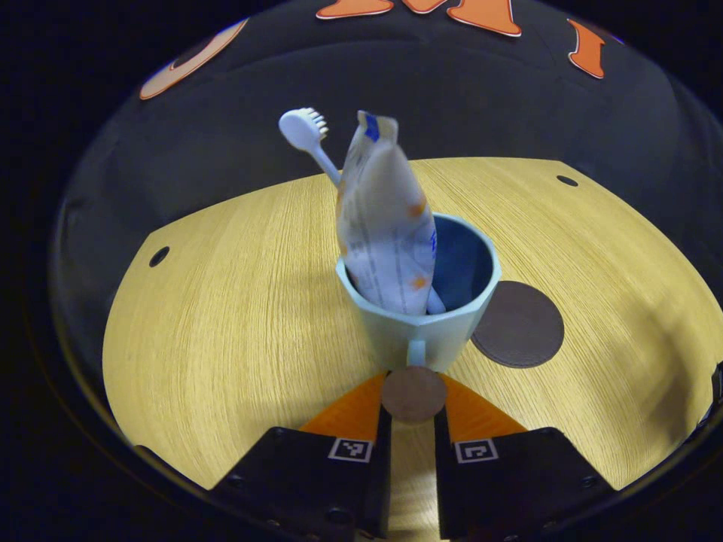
> distance camera point (561,332)
In inches, please.
Depth: 7.5 in.
> I'd like the distance from the camera to point (396,435). In inches, please.
Depth: 6.1 in.
> What is the depth value of point (559,131)? In inches, please.
About 14.3 in from the camera.
> Point (547,390) vs point (371,385), which is nearer the lens?
Point (371,385), I think.
> please estimate depth for point (379,458)
In inches, please.
Point (379,458) sits about 2.4 in away.
